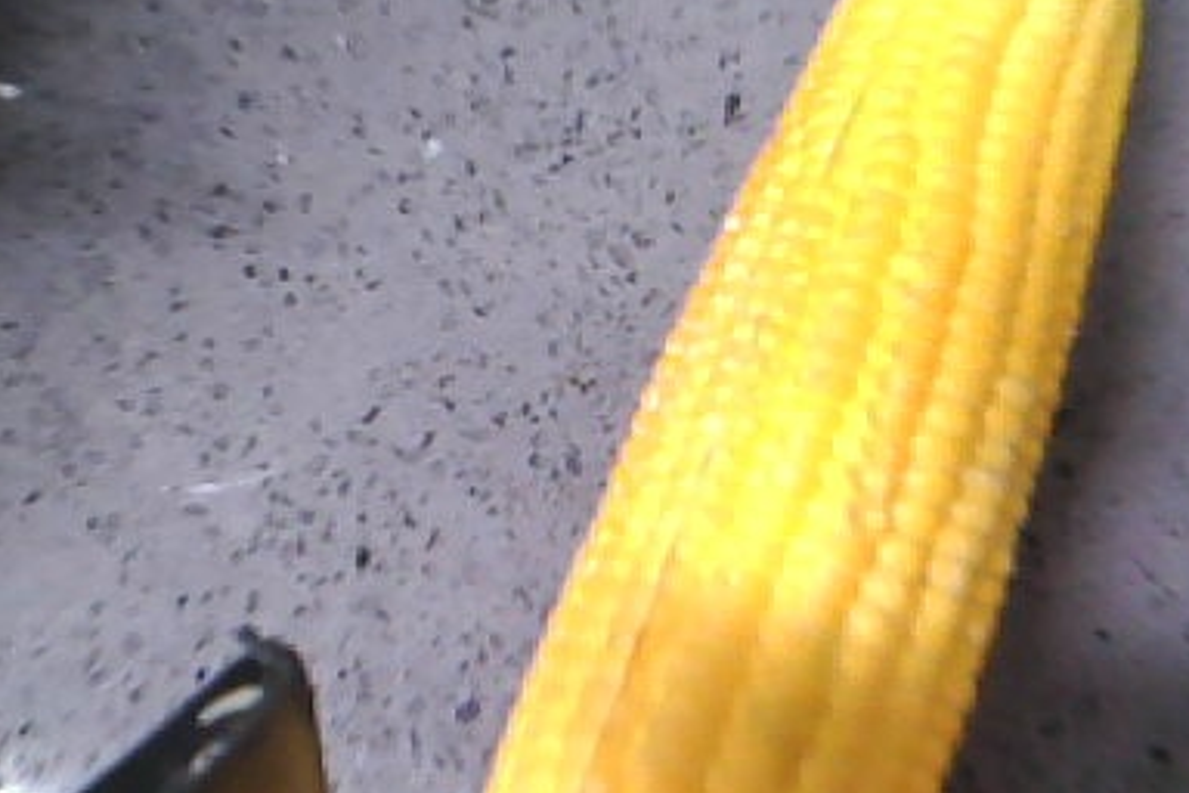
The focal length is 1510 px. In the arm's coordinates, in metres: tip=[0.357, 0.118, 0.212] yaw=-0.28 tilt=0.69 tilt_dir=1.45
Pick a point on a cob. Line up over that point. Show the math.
Cob: pixel (828, 518)
Where the gripper would land: (813, 767)
Offset right in the picture ~ 0.003 m
Offset up in the picture ~ 0.026 m
Picture right, in the arm's axes = (cos(yaw), sin(yaw)) = (cos(-0.28), sin(-0.28)) = (0.961, -0.276)
Picture up, in the arm's axes = (-sin(yaw), cos(yaw)) = (0.276, 0.961)
Move = offset right * picture right + offset up * picture up = 0.003 * (0.961, -0.276) + 0.026 * (0.276, 0.961) = (0.010, 0.024) m
Goal = tip + move = (0.357, 0.118) + (0.010, 0.024) = (0.367, 0.142) m
Length of the move = sqrt(0.010**2 + 0.024**2) = 0.026 m
Lined up before moving (within 0.02 m)? 0.026 >= 0.02, so no
